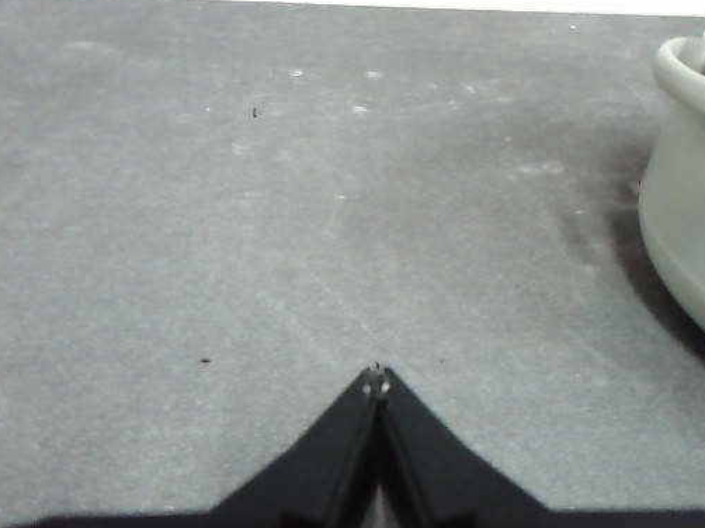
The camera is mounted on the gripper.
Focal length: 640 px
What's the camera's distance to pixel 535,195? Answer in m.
I'd estimate 0.389 metres.
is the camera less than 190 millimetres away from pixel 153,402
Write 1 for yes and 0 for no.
0
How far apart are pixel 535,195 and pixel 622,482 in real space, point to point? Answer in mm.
My estimate is 201 millimetres.
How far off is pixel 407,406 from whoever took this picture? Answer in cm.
About 11.0 centimetres from the camera.
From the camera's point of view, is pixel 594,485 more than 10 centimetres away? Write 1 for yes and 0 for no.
1
